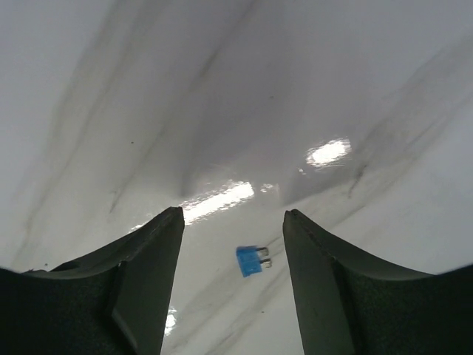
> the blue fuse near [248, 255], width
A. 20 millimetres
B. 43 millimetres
A
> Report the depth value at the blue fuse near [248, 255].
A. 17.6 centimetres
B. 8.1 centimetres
A
